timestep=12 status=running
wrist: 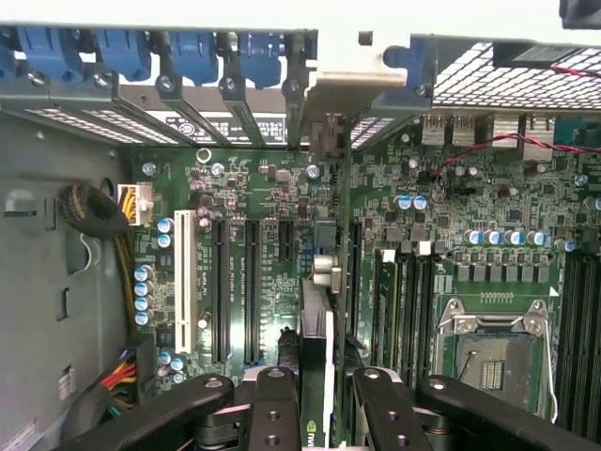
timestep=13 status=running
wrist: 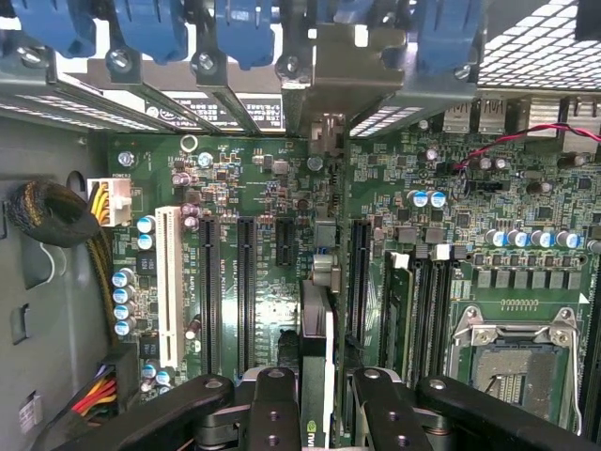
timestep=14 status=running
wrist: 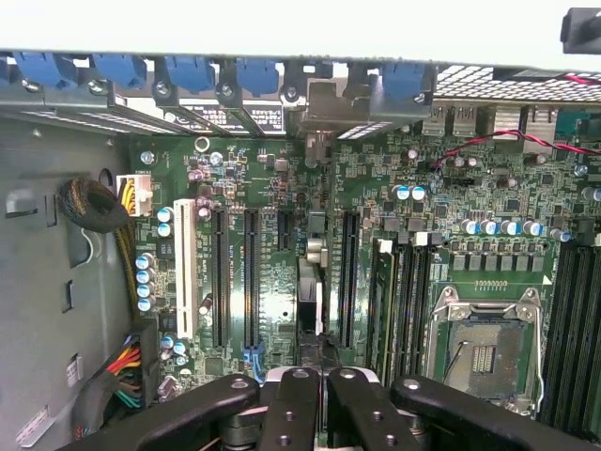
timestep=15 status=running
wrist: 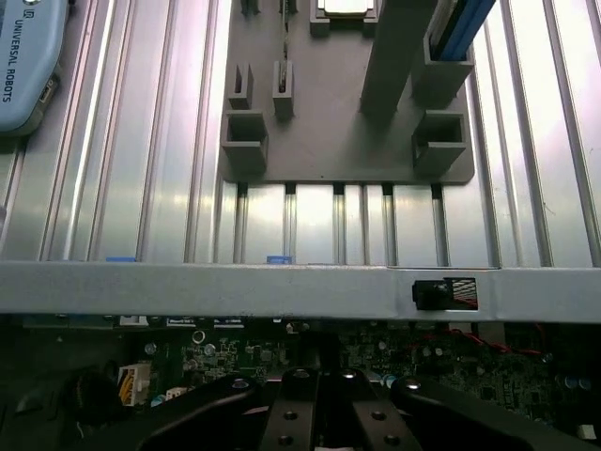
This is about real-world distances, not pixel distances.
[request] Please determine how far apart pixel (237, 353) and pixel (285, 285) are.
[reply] About 15.9 cm.
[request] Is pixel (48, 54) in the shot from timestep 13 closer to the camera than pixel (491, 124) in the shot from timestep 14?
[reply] Yep.
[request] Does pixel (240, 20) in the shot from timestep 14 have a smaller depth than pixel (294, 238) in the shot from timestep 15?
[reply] Yep.
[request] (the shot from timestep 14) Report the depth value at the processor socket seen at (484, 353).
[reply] About 24.8 cm.
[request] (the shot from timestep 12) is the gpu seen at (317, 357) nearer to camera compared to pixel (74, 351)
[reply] Yep.
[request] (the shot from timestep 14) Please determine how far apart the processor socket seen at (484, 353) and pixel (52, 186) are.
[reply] About 26.9 cm.
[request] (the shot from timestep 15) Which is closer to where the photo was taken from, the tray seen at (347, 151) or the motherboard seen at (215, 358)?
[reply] The motherboard.
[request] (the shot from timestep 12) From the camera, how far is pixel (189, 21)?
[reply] About 7.6 cm.
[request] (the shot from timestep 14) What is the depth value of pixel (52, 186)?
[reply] About 16.2 cm.
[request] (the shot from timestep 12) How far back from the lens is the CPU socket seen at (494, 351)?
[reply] About 23.7 cm.
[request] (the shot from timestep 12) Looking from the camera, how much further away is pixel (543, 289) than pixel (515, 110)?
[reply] About 4.5 cm.
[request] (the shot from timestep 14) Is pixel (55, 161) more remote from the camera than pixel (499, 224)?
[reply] Nope.
